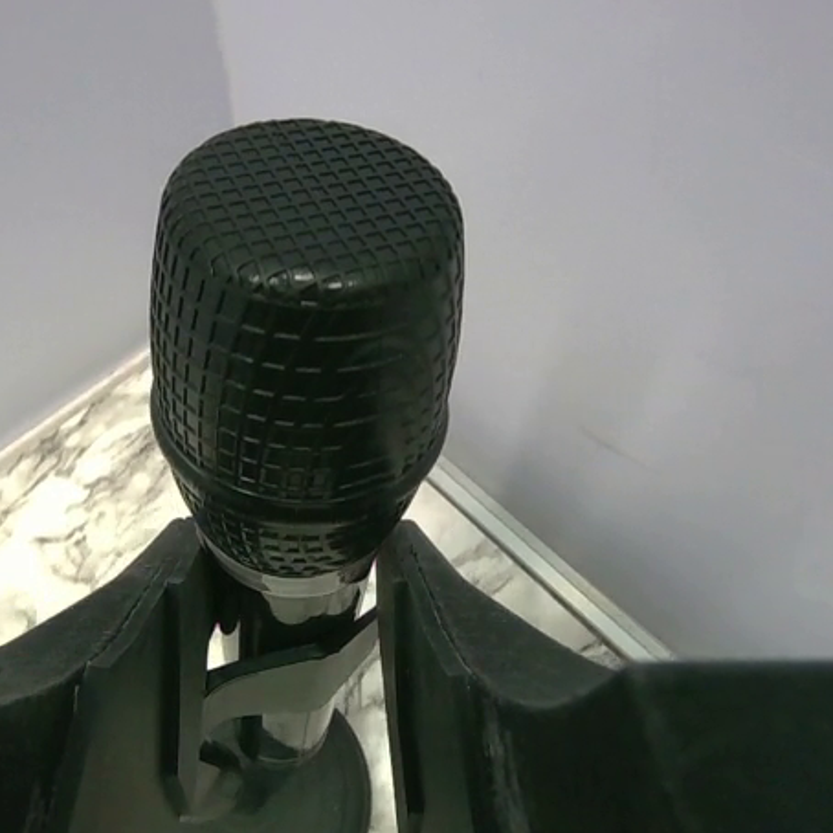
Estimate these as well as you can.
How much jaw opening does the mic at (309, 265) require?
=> Somewhere near 4.1 centimeters.
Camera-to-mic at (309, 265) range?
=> It's about 8.5 centimeters away.
